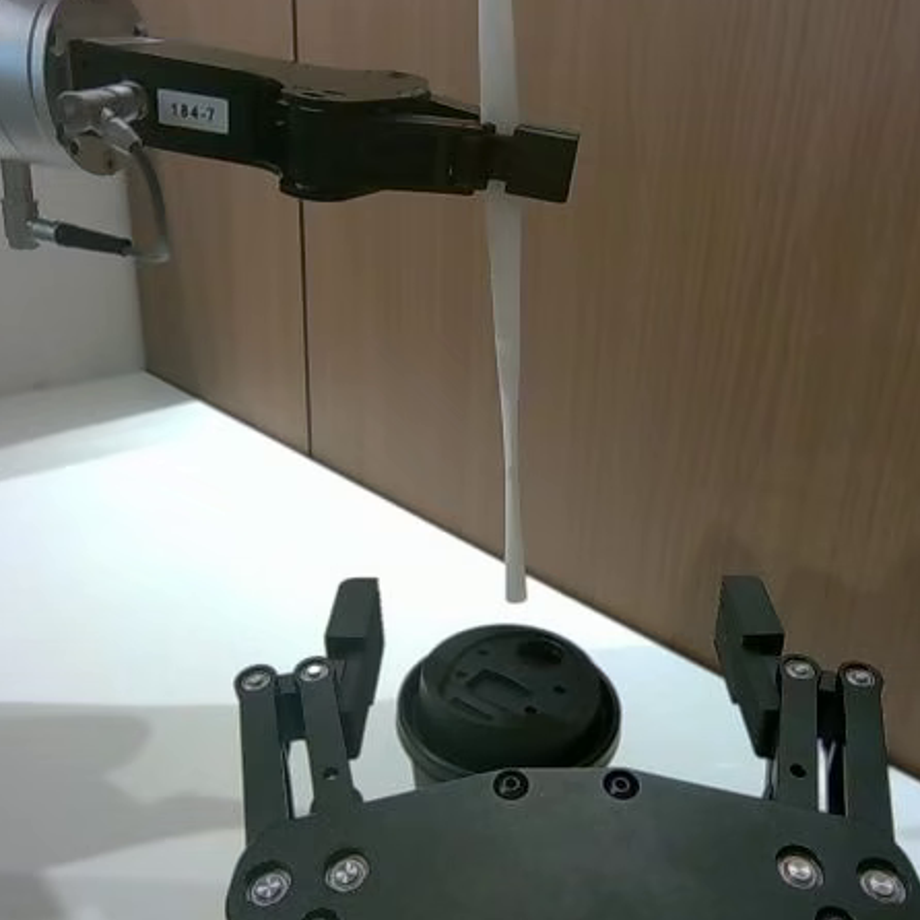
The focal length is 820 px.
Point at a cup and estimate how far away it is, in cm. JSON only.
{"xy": [510, 706], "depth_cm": 31.4}
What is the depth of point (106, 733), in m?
0.443
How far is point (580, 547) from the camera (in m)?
0.566
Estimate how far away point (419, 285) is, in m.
0.616
